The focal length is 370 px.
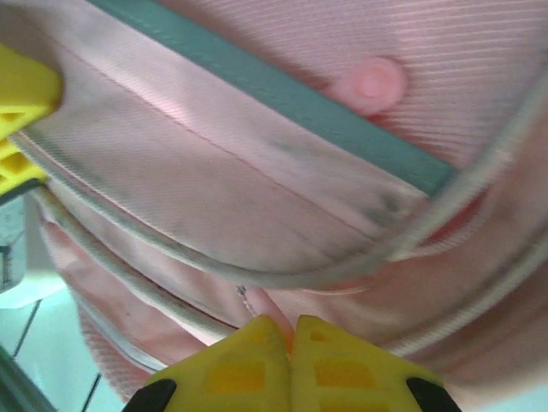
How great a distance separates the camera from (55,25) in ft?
0.43

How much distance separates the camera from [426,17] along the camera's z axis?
97mm

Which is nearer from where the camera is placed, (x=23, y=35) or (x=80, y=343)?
(x=23, y=35)

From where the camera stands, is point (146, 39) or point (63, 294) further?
point (63, 294)

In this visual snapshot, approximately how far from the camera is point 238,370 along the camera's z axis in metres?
0.07

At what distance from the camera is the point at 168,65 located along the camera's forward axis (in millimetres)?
115

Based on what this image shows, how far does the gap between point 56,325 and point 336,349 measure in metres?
0.32

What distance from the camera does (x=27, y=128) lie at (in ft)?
0.41

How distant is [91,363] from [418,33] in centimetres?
31.1

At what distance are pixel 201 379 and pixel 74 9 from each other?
5.04 inches

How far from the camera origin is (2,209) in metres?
0.33

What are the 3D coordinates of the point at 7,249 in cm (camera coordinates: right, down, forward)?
(-22.6, 3.7, 31.6)

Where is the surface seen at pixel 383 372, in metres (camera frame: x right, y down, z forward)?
(0.019, 0.029, 0.065)

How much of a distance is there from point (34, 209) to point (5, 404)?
173mm

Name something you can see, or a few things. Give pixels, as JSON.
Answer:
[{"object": "backpack", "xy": [262, 189]}]

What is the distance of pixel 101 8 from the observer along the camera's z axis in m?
0.12

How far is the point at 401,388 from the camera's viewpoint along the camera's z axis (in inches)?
2.34

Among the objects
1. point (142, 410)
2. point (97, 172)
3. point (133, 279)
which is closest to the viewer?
point (142, 410)
